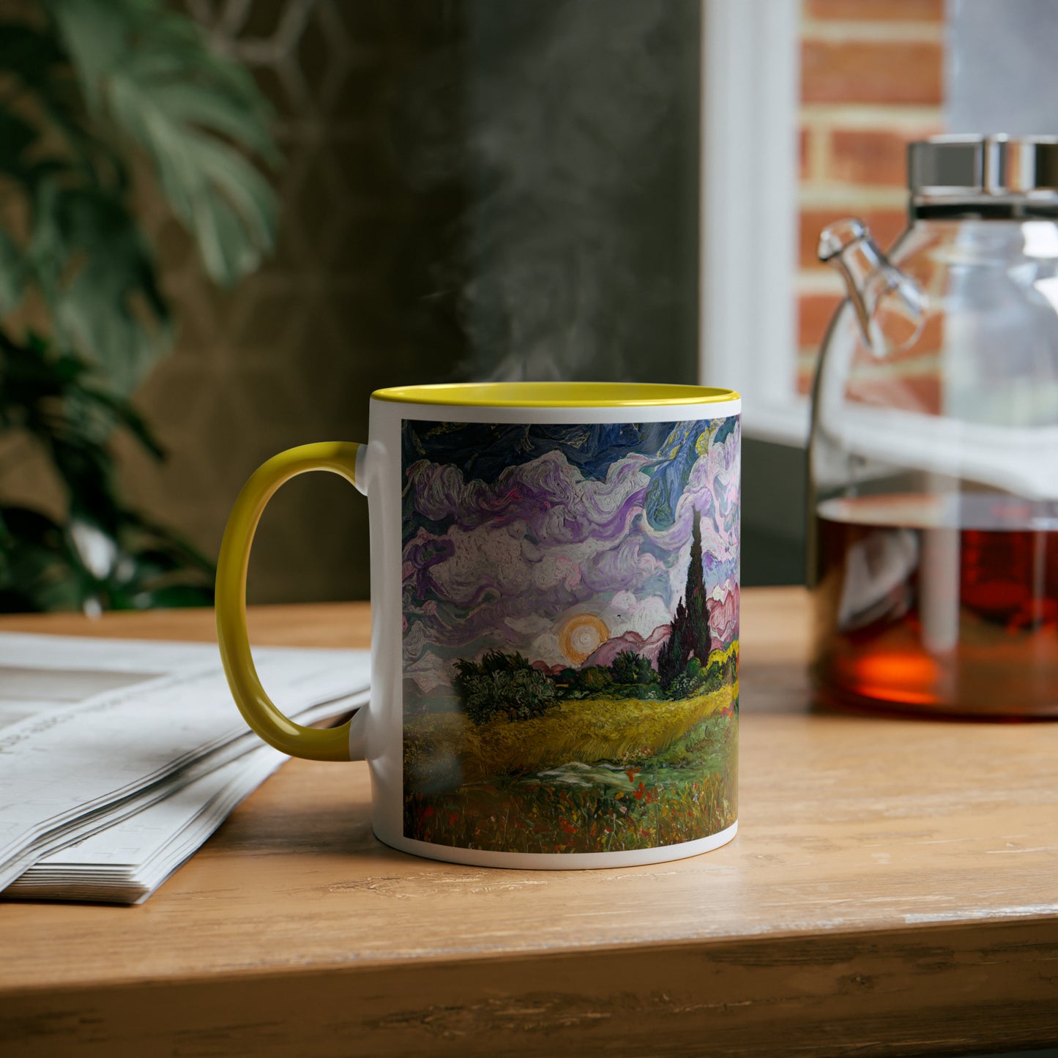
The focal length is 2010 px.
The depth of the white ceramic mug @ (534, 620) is 41.0 centimeters.
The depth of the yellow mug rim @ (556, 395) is 47.7 centimeters.
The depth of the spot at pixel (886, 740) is 51.5 centimeters.
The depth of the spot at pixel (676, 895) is 40.0 centimeters.
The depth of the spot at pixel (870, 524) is 53.6 centimeters.
